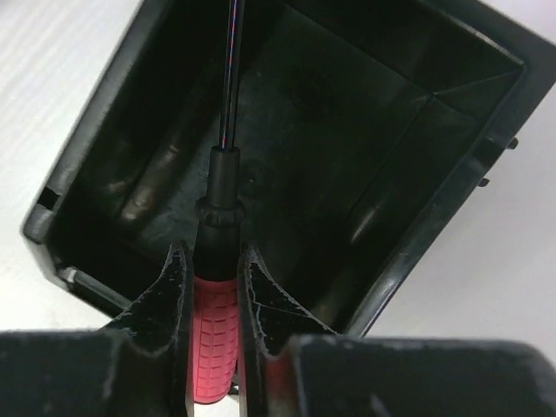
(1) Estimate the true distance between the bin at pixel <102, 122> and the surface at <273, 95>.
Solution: 9.6 cm
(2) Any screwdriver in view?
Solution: yep
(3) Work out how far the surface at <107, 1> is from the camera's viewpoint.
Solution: 20.6 cm
